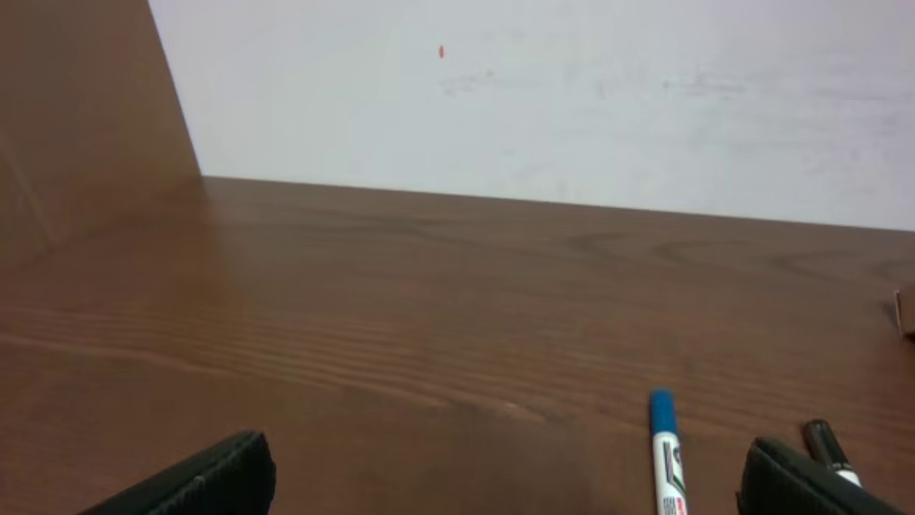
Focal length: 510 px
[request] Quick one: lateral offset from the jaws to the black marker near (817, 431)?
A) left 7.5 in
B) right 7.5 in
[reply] B)
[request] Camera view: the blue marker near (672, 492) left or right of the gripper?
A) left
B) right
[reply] B)
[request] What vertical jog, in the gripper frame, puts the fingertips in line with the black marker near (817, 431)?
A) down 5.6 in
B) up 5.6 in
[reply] A)
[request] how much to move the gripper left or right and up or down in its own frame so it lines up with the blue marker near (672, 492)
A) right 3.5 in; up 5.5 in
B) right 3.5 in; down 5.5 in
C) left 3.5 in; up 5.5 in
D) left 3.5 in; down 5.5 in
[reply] B)
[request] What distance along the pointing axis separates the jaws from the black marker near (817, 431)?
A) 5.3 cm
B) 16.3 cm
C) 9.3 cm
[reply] B)
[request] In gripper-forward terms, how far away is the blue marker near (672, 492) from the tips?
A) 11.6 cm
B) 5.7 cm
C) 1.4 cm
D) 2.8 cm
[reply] A)
